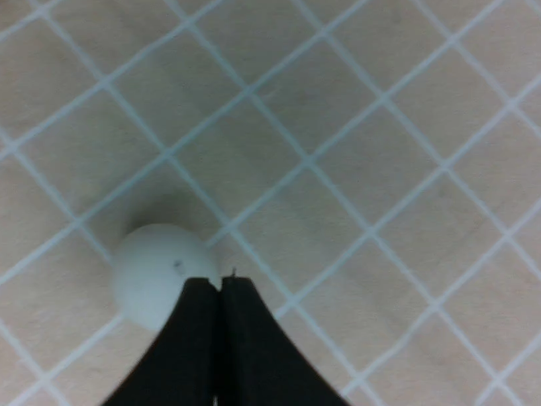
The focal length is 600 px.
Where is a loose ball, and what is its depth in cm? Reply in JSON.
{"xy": [157, 273], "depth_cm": 19.7}
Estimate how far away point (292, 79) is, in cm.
25.8
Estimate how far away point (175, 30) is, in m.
0.254
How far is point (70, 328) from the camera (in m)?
0.226
